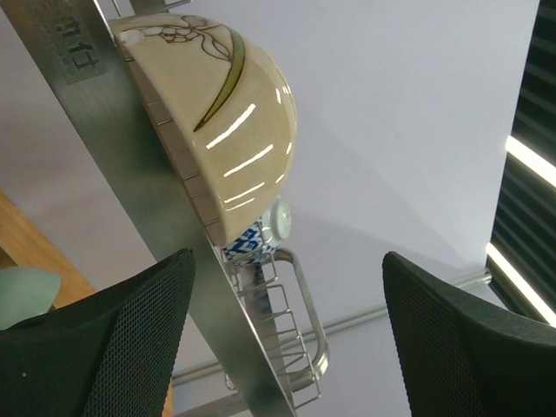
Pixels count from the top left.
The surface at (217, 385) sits 102.6 cm from the camera.
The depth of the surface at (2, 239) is 57.4 cm.
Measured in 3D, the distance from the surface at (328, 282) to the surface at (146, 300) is 87.9 cm.
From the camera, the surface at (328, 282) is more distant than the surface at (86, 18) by 81.3 cm.
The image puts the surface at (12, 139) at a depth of 56.6 cm.
